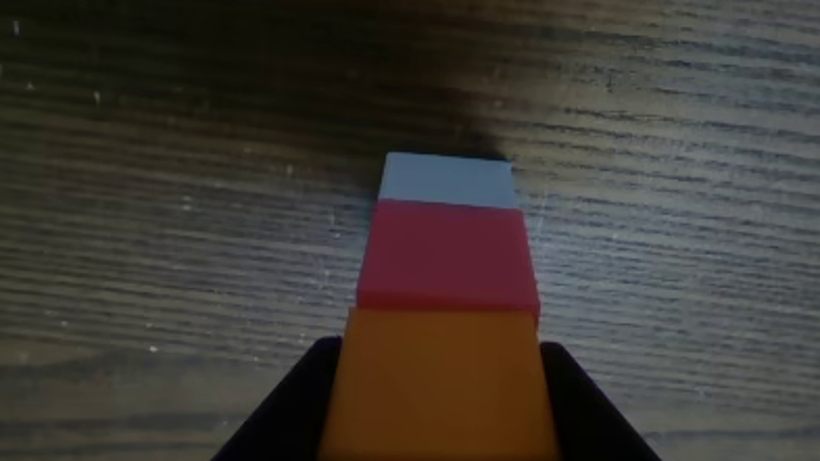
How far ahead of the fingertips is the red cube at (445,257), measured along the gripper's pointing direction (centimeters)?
0.9 centimeters more.
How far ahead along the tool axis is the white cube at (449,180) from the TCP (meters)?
0.042 meters or so.
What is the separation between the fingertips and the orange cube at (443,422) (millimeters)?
25 millimeters away.
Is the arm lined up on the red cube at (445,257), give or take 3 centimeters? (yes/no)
Yes
